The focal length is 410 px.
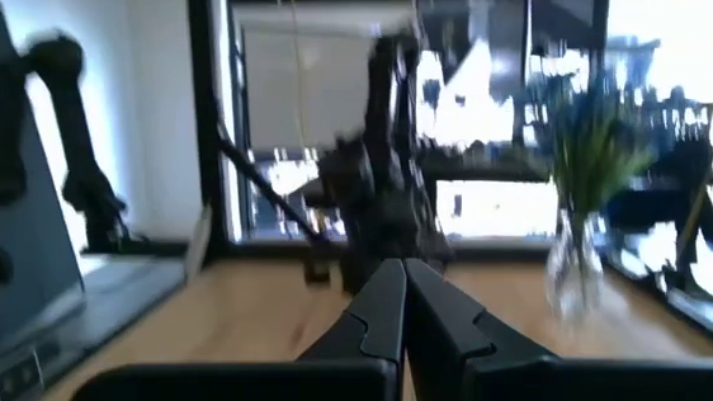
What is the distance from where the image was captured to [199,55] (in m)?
0.73

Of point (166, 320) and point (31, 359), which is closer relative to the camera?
point (31, 359)

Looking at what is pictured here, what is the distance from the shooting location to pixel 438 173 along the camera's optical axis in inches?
44.98

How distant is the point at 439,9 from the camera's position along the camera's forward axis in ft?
9.73

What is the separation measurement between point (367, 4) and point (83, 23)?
1941 millimetres

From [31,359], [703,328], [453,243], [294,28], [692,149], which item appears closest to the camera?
[31,359]

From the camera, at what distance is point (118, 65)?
10.100ft

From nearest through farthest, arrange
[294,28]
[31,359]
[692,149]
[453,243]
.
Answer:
[31,359], [453,243], [692,149], [294,28]

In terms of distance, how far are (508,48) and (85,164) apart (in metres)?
1.04

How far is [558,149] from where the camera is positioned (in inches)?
21.08

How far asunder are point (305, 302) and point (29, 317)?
387 mm

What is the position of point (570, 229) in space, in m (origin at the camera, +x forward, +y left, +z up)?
(0.559, -0.296, -0.039)

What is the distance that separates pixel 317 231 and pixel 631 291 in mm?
538

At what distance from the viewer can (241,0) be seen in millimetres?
3053

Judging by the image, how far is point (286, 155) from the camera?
325.8cm

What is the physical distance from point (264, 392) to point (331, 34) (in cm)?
325.3

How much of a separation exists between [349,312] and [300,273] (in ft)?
2.20

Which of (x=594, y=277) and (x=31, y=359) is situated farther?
(x=594, y=277)

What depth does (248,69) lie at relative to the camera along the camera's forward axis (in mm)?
3138

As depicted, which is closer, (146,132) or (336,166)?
(336,166)

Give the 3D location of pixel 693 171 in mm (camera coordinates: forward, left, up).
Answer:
(2189, -1848, 157)

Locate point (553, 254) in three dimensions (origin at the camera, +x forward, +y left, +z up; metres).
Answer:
(0.581, -0.283, -0.077)

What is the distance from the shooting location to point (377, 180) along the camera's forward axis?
0.57m
